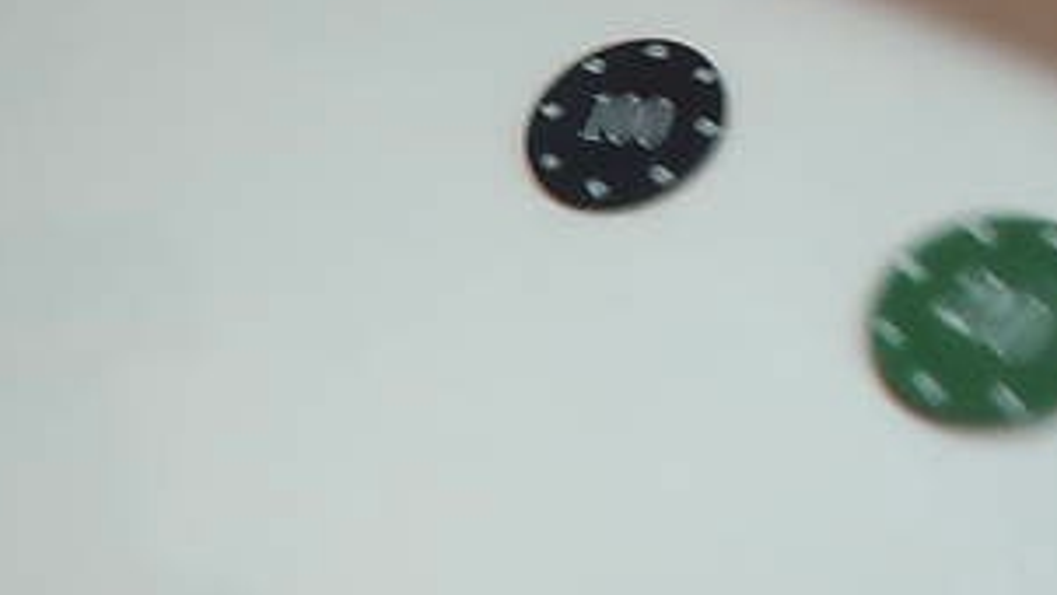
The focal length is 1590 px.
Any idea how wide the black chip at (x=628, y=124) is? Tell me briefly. I'd put it at 0.039 m.
